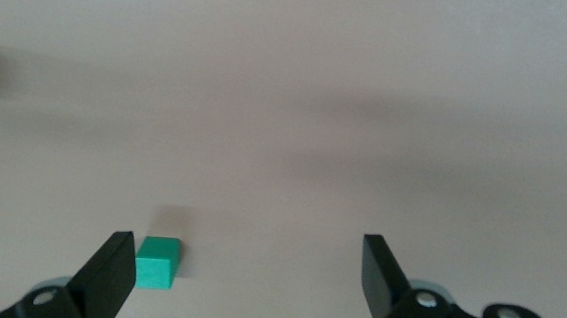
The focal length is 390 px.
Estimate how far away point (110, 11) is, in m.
0.482
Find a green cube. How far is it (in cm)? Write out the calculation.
Pixel: (157, 262)
Edge pixels: (156, 288), (159, 237)
Span in the image = sqrt((159 - 156)^2 + (288 - 237)^2) = 51 px
Physical span: about 6.6 cm
Distance = focal length * physical span / span in the image = 390 * 6.6 / 51 = 50.5 cm
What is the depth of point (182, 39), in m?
0.492
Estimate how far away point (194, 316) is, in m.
0.590
